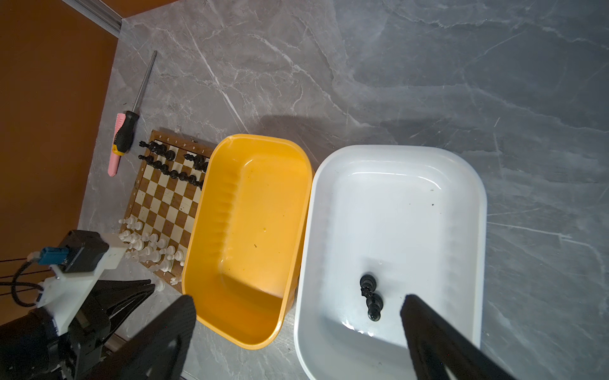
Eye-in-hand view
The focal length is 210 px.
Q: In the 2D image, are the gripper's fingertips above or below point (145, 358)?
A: Above
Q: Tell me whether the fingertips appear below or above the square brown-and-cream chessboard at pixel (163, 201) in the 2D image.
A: Below
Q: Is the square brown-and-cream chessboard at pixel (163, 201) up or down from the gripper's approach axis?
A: Down
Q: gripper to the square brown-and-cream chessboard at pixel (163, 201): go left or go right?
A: Left
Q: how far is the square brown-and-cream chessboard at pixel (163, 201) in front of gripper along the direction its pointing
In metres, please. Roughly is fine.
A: 0.29 metres
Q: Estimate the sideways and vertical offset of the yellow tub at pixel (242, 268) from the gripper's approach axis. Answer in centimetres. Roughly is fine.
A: 8 centimetres left, 18 centimetres down
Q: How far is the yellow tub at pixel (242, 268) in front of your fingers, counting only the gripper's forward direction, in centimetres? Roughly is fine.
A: 19 centimetres
